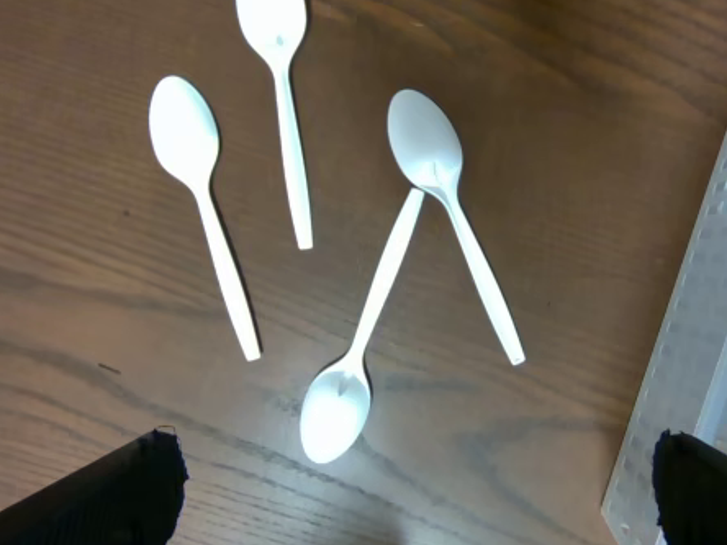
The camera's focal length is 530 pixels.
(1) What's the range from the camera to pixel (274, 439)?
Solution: Close to 31.5 centimetres.
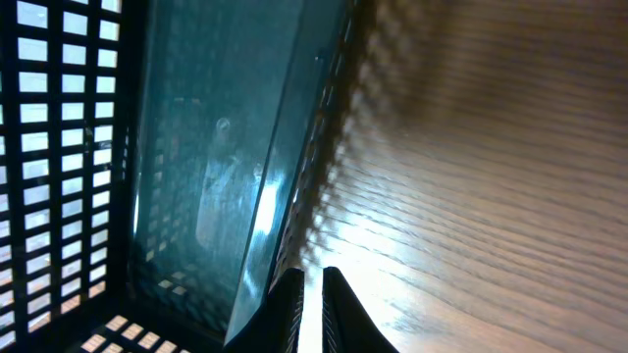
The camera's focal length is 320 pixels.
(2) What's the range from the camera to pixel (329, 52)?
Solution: Close to 13.2 centimetres.
